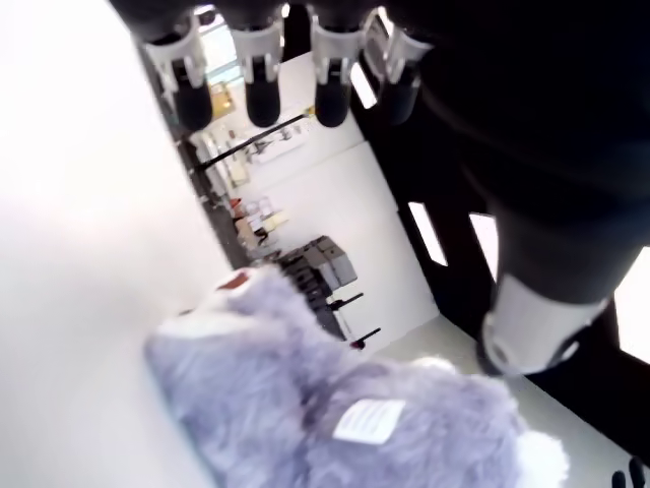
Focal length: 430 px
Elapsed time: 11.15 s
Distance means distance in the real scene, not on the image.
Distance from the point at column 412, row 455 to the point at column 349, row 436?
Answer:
Approx. 2.5 cm
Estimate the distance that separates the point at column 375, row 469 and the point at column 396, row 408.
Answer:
Approx. 2.6 cm
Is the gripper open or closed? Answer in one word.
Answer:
Open
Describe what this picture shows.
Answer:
A robot hand with black-tipped fingers is held open near a fuzzy greyish-purple stuffed toy on a white surface, with a cluttered room tilted in the background.
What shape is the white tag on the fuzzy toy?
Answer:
Roughly rectangular
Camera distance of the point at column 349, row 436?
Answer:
Approx. 14.5 cm
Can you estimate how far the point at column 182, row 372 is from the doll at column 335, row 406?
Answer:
Approx. 6.3 cm
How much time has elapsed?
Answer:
11.15 seconds
